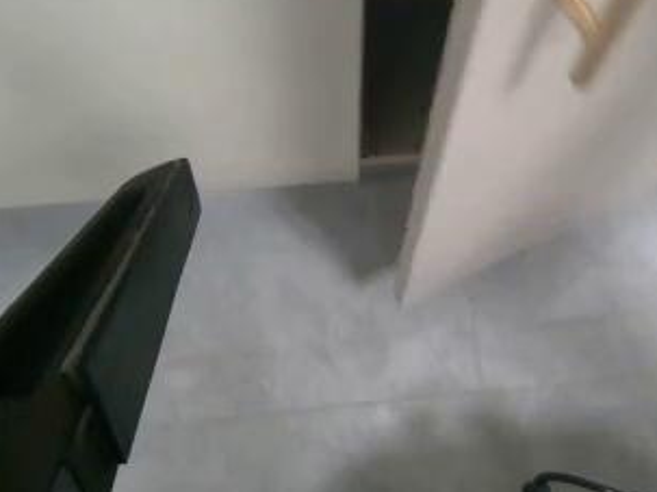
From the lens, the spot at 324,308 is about 86.7 cm away.
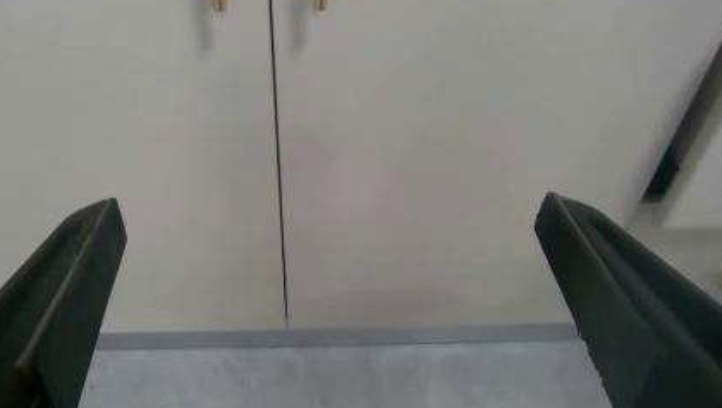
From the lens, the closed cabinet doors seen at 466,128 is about 58.9 cm away.
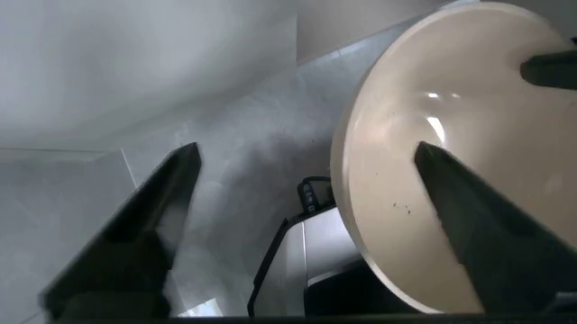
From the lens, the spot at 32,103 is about 26.7 cm away.
